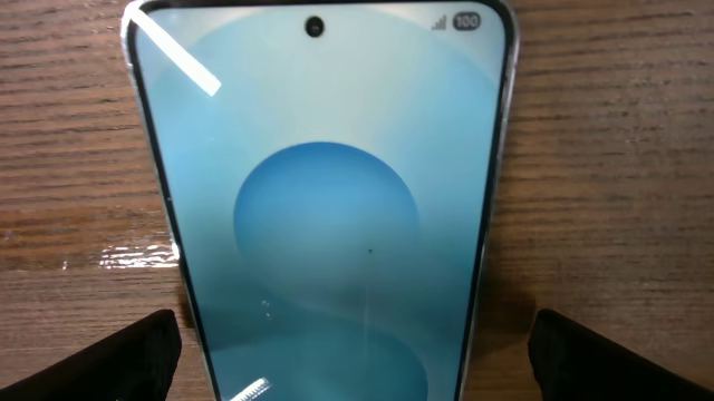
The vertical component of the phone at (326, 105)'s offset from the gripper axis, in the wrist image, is 6 centimeters up.
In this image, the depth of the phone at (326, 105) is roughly 7 centimeters.
